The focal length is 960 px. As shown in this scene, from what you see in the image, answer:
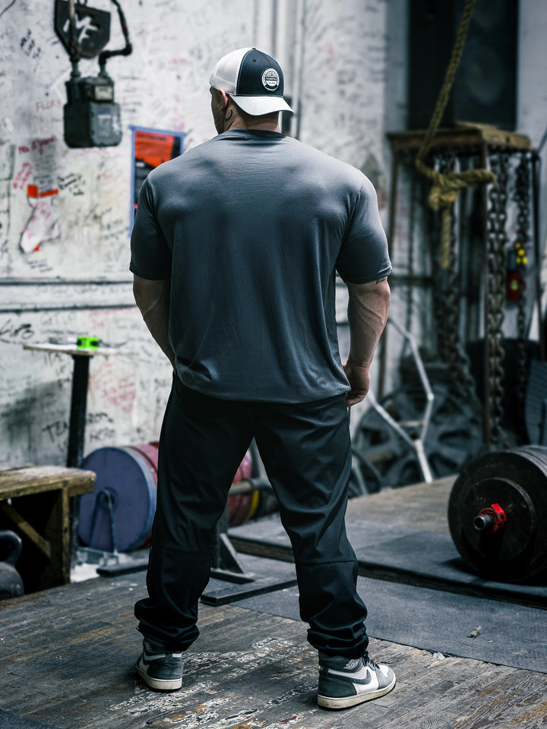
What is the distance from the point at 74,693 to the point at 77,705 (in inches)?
3.0

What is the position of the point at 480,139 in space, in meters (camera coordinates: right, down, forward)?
(1.23, -1.34, 5.73)

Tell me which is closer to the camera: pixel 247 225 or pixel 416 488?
pixel 247 225

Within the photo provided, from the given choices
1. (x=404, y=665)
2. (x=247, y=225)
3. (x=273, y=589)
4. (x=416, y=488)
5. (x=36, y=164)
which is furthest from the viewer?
(x=416, y=488)

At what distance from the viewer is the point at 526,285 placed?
6430 millimetres

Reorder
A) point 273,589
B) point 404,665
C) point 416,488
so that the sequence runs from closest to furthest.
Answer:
point 404,665, point 273,589, point 416,488

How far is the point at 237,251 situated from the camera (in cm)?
221

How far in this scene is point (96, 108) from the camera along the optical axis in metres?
3.88

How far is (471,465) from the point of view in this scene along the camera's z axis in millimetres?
3580

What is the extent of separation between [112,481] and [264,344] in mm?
1991

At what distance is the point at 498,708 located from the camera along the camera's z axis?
7.73ft

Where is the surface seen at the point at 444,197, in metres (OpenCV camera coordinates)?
(1.05, -1.02, 5.88)

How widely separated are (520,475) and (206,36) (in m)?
2.80

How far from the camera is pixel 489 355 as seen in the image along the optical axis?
5836 millimetres

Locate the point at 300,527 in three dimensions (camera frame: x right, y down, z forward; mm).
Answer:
(65, 390, 2305)

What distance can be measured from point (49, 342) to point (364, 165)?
2693 millimetres

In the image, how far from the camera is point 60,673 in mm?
2590

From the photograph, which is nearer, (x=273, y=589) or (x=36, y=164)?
(x=273, y=589)

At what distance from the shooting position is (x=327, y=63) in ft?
18.7

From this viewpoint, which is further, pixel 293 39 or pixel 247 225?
pixel 293 39

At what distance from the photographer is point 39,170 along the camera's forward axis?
13.4 feet

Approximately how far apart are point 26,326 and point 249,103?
2.08 m

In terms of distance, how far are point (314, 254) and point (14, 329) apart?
2125 mm
